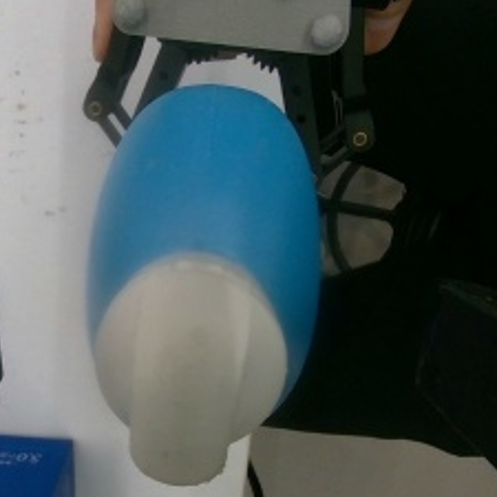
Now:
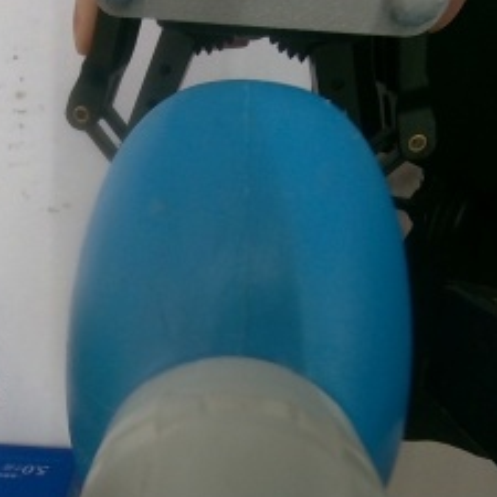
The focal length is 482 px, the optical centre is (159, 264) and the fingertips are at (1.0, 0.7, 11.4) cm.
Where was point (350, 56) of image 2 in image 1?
[306, 69]
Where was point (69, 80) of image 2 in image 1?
[72, 91]
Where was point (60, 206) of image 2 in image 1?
[56, 210]
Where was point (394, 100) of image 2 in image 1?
[341, 104]
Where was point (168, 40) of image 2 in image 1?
[166, 53]
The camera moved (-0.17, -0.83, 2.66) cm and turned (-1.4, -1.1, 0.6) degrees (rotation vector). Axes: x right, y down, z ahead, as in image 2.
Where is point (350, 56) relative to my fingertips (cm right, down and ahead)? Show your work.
In image 1: (306, 69)
Lens distortion: small
With the camera's turn undone = (306, 69) rotated by (1.4, 1.1, -0.6) degrees = (316, 52)
Disparity in x = 316 - 350 = -34 px
Pixels from centre = 316 - 159 = 157 px
Depth = (focal length * move right - pixels from centre * move ahead) / disparity = (482 * (-0.17) - 157 * 2.66) / (-34) = (-81.94 - 417.62) / (-34) = -499.56 / (-34) = 14.7 cm
Right of the camera = (x - centre x) * depth / focal length = (350 - 159) * 14.7 / 482 = 5.8 cm
Down from the camera = (y - centre y) * depth / focal length = (56 - 264) * 14.7 / 482 = -6.3 cm
From the fingertips = (right, down, depth) - fingertips = (5.8, -6.3, 14.7) - (1.0, 0.7, 11.4) = (4.8, -7.0, 3.3) cm
Between the fingers? no
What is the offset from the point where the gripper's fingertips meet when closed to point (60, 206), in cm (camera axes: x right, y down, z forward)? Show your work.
In image 1: (56, 210)
Lens distortion: small
With the camera's turn undone = (56, 210) rotated by (1.4, 1.1, -0.6) degrees = (65, 199)
Disparity in y = 199 - 206 = -7 px, too small to triangulate
Estimated depth ~ 34.9 cm
Right of the camera = (x - centre x) * depth / focal length = (60 - 159) * 34.9 / 482 = -7.2 cm
Down from the camera = (y - centre y) * depth / focal length = (206 - 264) * 34.9 / 482 = -4.2 cm
From the fingertips = (right, down, depth) - fingertips = (-7.2, -4.2, 34.9) - (1.0, 0.7, 11.4) = (-8.2, -4.9, 23.5) cm
Between the fingers? no
